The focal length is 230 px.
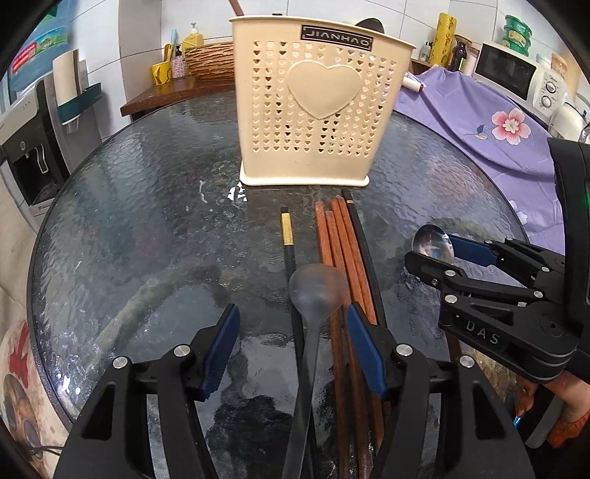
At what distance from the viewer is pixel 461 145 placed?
535mm

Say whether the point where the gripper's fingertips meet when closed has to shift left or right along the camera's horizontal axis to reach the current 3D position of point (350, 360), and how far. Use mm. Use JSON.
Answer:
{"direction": "right", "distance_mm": 32}

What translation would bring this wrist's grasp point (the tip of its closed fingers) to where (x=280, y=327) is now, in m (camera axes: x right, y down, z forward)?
(-0.008, 0.013, 0.001)

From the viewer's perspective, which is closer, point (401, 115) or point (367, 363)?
point (367, 363)

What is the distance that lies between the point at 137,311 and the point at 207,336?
8.4cm

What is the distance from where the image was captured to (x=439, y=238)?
0.16m

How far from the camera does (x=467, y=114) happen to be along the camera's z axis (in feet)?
1.81

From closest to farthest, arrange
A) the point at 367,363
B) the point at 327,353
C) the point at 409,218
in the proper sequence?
the point at 367,363
the point at 327,353
the point at 409,218

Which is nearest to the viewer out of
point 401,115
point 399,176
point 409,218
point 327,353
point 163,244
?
point 327,353

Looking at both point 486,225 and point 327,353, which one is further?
point 486,225

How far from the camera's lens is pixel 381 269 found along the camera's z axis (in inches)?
6.48

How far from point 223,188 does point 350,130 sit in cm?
13.0

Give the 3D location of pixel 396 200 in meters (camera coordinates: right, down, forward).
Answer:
(0.109, -0.051, 0.221)

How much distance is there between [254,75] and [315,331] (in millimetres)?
180

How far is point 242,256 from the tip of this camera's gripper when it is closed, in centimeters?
5.7

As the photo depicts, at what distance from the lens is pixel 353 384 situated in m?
0.11

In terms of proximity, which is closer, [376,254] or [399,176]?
[376,254]

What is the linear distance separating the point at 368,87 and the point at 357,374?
202mm

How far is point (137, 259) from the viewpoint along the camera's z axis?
5.91 inches

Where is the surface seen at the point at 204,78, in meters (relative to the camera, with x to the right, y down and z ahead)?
(-0.306, -0.576, 0.565)

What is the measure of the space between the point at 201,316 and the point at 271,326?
45mm

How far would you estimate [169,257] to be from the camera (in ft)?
0.51

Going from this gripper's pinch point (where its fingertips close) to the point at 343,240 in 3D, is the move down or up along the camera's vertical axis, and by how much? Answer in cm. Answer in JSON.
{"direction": "up", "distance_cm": 4.0}

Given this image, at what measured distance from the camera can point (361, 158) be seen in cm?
20.0

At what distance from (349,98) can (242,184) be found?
12.8cm

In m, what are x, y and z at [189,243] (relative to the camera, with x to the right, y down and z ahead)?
(-0.082, -0.003, 0.164)

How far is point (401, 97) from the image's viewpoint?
581 millimetres
